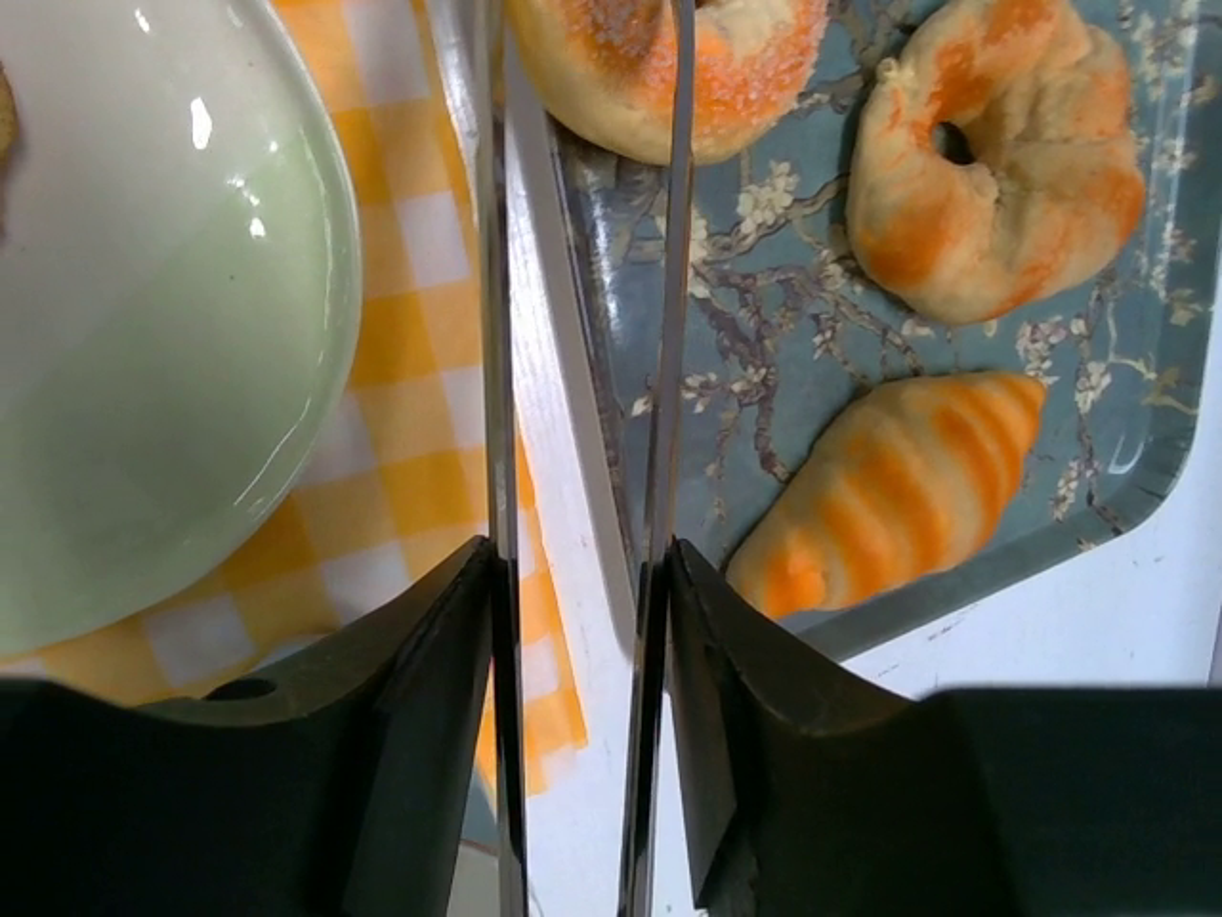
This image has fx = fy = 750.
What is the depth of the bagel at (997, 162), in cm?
25.3
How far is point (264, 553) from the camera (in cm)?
22.7
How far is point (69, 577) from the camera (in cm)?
20.3
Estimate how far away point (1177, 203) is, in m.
0.336
